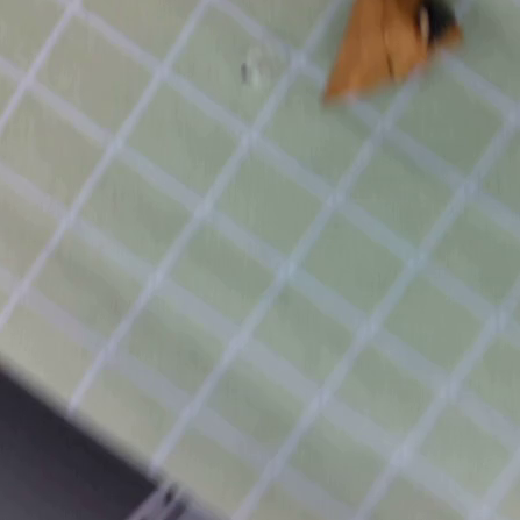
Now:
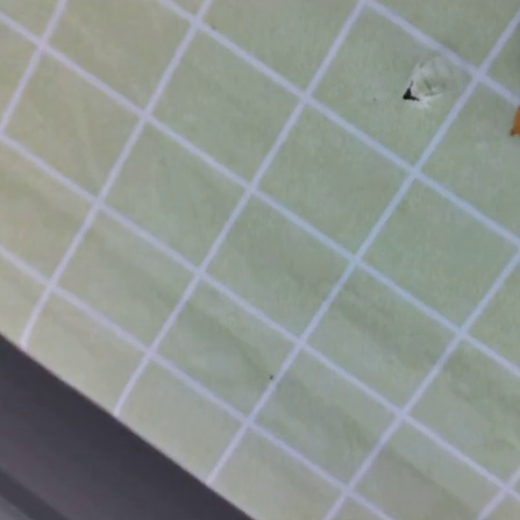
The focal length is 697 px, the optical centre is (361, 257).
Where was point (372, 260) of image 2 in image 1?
[218, 202]
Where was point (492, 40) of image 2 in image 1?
[308, 32]
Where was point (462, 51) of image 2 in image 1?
[285, 40]
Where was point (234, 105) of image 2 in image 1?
[103, 73]
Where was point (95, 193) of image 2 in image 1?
out of view
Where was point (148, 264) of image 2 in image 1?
[24, 206]
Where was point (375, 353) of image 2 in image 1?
[218, 280]
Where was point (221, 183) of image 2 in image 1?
[90, 137]
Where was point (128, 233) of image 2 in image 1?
[7, 179]
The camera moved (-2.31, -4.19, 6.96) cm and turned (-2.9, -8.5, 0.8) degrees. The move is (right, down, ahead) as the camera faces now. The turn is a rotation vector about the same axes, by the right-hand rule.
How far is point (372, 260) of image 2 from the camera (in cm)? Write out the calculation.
Match in image 1: (218, 202)
Lens distortion: small
Without the rotation = (218, 202) rotated by (2.9, 8.5, -0.8) degrees = (322, 169)
Shift in y = 169 - 260 = -91 px
Pixels from centre = 169 - 257 = -88 px
Depth = (focal length * move down - pixels from centre * move ahead) / shift = (697 * (-4.19) - (-88) * 6.96) / (-91) = (-2920.43 - (-612.48)) / (-91) = -2307.95 / (-91) = 25.4 cm
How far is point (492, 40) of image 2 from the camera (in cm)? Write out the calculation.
Match in image 1: (308, 32)
Lens distortion: small
Without the rotation = (308, 32) rotated by (2.9, 8.5, -0.8) degrees = (408, -7)
Shift in x = 408 - 492 = -84 px
Pixels from centre = 408 - 361 = 47 px
Depth = (focal length * move right - pixels from centre * move ahead) / shift = (697 * (-2.31) - 47 * 6.96) / (-84) = (-1610.07 - 327.12) / (-84) = -1937.19 / (-84) = 23.1 cm
